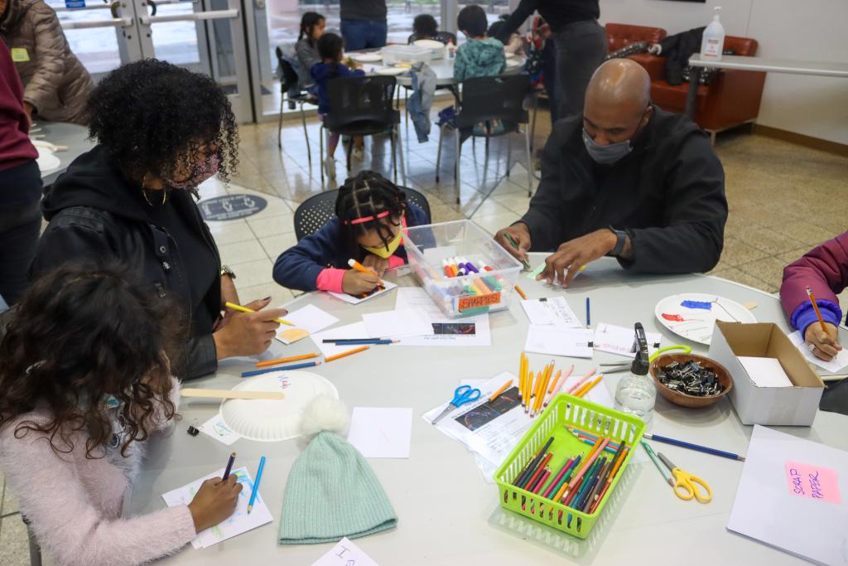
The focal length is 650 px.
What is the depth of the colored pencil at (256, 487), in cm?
118.3
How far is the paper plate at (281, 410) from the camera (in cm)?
138.7
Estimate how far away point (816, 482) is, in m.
1.188
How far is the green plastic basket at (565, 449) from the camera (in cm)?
122.1
